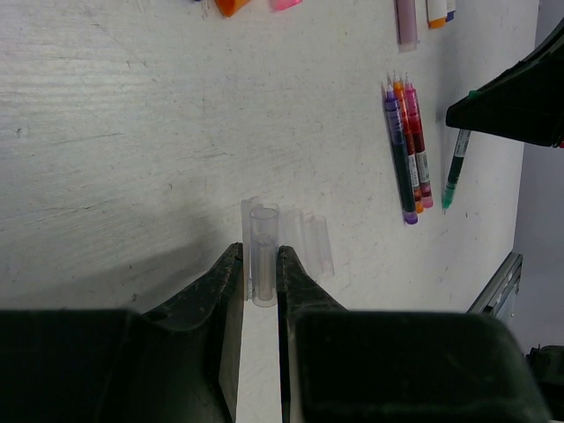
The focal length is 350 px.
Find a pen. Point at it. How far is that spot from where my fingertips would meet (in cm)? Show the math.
Where the fingertips would meet: at (262, 253), depth ≈ 14.9 cm
Pen: at (390, 103), depth ≈ 24.1 cm
Forward = object depth - fingertip depth = 24.1 - 14.9 = 9.2 cm
Right of the fingertips ≈ 8.6 cm
Down from the fingertips ≈ -9.5 cm
Straight-line distance = √(forward² + right² + down²) = √(9.2² + 8.6² + (-9.5)²) = 15.8 cm
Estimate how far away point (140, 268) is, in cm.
13.6
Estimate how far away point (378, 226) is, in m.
0.264
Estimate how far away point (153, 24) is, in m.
0.125
